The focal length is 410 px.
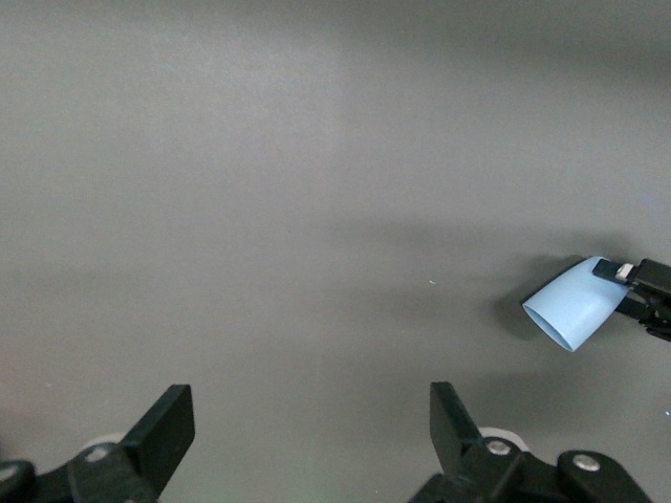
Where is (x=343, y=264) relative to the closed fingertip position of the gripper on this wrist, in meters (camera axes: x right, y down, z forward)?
(0.016, -0.051, 0.355)

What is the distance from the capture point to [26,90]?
0.461 m

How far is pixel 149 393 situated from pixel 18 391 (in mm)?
185

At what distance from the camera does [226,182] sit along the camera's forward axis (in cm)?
49.0

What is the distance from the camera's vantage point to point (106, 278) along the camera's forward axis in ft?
1.717

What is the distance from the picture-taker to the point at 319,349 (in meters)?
0.552

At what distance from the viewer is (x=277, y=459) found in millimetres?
603

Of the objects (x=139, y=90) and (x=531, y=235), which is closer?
(x=139, y=90)

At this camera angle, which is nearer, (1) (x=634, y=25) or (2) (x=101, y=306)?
(1) (x=634, y=25)

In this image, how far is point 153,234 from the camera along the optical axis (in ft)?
1.664

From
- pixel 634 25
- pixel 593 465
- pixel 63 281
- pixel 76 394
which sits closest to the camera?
pixel 593 465

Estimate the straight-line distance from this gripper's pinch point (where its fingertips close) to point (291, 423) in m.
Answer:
0.462

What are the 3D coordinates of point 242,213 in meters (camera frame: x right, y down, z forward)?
(-0.118, -0.053, 0.500)

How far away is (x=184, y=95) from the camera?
1.517 ft

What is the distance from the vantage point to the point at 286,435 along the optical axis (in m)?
0.591

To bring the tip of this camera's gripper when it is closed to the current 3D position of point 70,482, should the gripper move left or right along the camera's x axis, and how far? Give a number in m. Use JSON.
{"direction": "left", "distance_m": 0.054}

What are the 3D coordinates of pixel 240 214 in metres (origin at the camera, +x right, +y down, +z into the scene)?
(-0.121, -0.051, 0.500)

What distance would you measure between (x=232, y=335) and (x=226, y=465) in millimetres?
217

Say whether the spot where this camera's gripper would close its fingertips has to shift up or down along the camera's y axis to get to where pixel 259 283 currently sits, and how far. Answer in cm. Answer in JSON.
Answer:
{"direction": "up", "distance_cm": 2.7}

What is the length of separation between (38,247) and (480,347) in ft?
1.945

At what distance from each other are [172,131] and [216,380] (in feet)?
1.096

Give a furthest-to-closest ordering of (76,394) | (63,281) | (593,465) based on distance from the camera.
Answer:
(76,394) > (63,281) > (593,465)

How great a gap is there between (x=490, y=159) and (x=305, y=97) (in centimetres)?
22.9

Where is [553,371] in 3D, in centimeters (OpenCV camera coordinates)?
(30.0, 16.2, 56.4)

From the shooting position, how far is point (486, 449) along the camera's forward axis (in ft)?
0.347

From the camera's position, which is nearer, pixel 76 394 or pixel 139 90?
pixel 139 90

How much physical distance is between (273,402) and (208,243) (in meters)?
0.244
